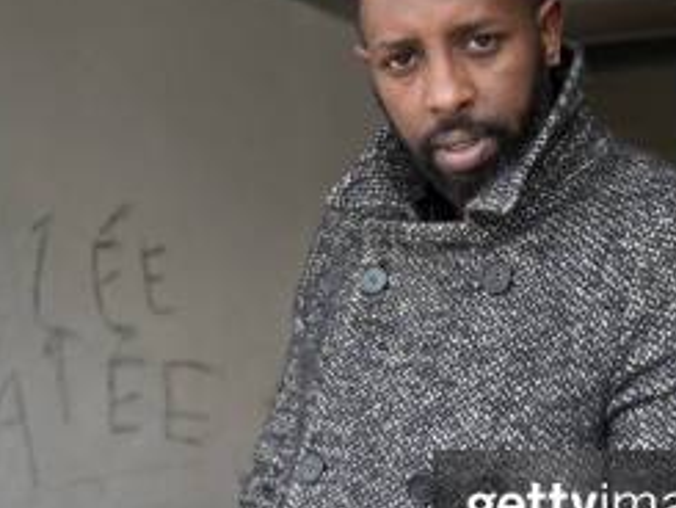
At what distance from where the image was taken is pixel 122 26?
429 cm

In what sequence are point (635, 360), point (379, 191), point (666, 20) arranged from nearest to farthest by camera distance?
1. point (635, 360)
2. point (379, 191)
3. point (666, 20)

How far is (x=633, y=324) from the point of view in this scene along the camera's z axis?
139 centimetres

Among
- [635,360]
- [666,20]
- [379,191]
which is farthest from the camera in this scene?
[666,20]

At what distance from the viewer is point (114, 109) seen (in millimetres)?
4249

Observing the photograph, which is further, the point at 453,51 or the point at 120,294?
the point at 120,294

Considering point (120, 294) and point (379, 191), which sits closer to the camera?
point (379, 191)

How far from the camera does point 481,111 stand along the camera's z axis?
1530mm

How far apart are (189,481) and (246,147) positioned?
3.97ft

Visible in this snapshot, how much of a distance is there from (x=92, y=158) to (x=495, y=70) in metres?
2.77

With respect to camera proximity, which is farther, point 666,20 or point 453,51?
point 666,20

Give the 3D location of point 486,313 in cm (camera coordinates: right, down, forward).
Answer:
(16, 6, 150)

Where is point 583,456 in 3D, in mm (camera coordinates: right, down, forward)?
(252, 209, 1417)

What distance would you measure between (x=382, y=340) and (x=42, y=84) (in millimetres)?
2618

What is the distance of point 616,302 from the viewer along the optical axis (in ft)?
4.61

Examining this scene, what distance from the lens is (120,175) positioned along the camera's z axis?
427 centimetres

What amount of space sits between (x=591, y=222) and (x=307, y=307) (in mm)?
440

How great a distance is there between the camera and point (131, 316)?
14.1ft

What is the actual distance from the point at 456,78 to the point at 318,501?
0.50m

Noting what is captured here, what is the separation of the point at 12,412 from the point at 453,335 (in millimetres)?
2544

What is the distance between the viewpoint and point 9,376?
381 cm

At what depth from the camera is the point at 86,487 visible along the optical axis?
4094 millimetres

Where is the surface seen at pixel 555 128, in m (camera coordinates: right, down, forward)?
(0.24, -0.13, 1.51)
